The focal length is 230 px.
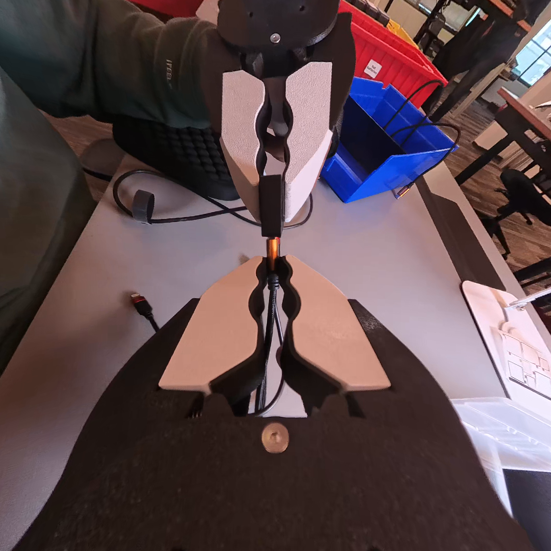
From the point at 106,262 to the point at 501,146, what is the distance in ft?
9.037

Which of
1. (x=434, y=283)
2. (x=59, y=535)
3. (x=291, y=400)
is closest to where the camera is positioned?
(x=59, y=535)

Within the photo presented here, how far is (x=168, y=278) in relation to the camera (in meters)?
0.229

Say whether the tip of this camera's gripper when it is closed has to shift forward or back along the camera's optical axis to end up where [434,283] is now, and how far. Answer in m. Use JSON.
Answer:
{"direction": "forward", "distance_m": 0.242}

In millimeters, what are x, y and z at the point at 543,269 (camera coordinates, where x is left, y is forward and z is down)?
(-1717, 1482, -41)

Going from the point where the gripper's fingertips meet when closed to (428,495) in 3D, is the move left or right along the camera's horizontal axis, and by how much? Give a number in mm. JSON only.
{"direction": "right", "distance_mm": 28}

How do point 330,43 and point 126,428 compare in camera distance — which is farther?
point 330,43

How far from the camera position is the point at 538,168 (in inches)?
109.26

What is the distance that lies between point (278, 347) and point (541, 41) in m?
7.018

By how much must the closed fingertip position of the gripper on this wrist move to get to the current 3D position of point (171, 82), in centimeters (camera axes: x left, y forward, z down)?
(10.8, 9.6, -19.2)

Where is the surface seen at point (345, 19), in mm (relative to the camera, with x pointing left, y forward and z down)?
(-41, 135, -150)

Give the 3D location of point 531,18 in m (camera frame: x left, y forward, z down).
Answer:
(-2.384, 2.154, -2.397)

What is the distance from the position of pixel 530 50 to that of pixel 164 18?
21.472ft

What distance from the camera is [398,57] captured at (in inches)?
24.54

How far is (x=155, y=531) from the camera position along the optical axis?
0.125 ft

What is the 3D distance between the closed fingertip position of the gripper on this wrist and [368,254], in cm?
26.1

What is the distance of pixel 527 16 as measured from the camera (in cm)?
213.9

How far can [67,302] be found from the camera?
0.188 m

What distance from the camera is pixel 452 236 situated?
493 mm

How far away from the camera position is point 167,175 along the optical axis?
0.287 meters

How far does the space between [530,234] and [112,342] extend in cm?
437.9

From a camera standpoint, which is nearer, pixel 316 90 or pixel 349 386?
pixel 349 386

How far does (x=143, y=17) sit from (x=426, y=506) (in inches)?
15.72

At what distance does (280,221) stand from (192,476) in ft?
0.344

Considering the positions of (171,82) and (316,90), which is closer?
(316,90)

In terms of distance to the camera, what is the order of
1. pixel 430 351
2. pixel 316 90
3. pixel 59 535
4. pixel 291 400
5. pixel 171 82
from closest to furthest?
pixel 59 535 → pixel 316 90 → pixel 291 400 → pixel 171 82 → pixel 430 351

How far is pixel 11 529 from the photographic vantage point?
0.127 m
